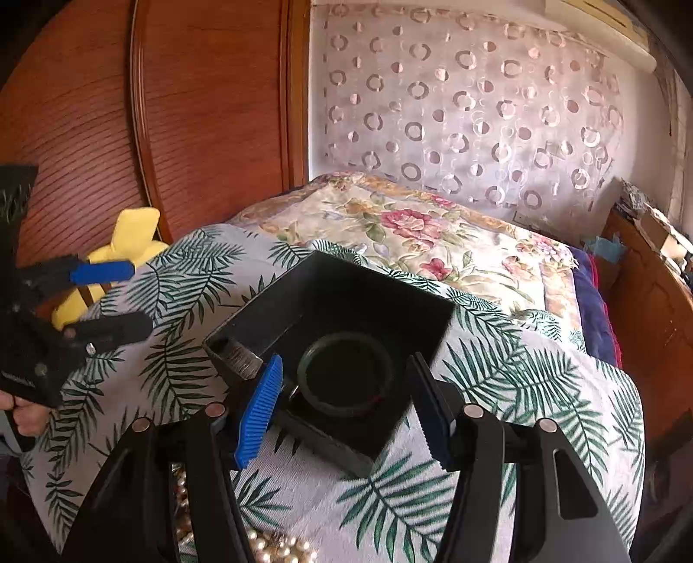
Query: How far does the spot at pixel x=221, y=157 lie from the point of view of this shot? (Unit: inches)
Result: Around 33.7 in.
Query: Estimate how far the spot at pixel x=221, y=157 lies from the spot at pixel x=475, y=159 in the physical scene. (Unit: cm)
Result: Around 159.6 cm.
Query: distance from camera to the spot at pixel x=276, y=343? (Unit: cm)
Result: Maybe 21.3 cm.
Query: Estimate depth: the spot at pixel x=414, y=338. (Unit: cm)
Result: Roughly 20.1 cm from the viewpoint.
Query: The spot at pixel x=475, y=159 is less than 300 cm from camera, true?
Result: yep
